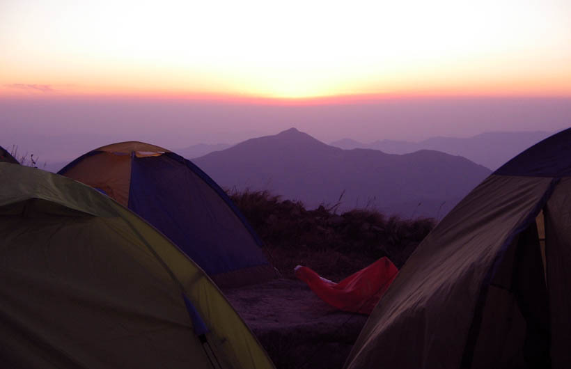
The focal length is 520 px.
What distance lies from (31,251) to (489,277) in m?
2.67

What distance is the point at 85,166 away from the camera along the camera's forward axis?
732 cm

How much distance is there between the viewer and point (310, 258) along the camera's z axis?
887cm

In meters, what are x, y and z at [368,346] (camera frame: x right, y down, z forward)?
(0.57, 1.11, 3.57)

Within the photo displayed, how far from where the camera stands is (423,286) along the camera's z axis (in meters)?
3.68

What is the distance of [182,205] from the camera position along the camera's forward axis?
708cm

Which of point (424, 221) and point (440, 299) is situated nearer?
point (440, 299)

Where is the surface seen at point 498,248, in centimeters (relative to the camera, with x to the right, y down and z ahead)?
(125, 37, 305)

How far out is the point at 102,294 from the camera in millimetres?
3113

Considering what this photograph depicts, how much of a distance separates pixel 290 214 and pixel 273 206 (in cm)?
44

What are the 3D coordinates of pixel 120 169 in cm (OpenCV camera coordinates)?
(-221, -20, 694)

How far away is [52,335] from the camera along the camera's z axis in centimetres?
280

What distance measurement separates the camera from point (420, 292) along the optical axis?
361 centimetres

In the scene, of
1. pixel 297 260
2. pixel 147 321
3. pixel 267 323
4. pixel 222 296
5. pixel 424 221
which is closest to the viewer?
pixel 147 321

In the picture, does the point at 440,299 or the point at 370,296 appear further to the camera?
the point at 370,296

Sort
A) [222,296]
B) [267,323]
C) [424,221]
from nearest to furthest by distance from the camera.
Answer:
[222,296] → [267,323] → [424,221]

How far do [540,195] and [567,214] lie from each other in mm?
189

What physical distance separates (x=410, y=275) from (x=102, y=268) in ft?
7.79

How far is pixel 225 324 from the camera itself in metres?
3.73

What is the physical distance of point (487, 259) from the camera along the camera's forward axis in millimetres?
3072

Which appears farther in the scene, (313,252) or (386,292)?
(313,252)

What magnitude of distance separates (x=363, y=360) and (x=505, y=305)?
1.36m

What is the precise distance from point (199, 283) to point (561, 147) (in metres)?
2.78
